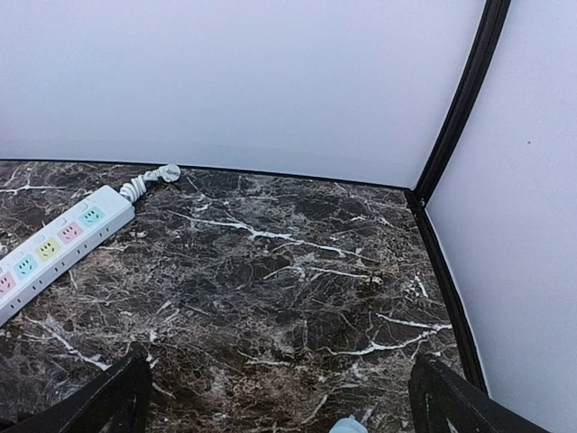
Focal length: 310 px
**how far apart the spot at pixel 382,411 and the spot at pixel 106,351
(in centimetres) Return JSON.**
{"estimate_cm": 31.8}

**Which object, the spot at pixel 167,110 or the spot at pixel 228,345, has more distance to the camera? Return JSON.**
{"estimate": "spot at pixel 167,110"}

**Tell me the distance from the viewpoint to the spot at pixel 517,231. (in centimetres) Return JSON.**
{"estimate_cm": 34.5}

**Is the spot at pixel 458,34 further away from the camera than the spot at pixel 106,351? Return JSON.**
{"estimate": true}

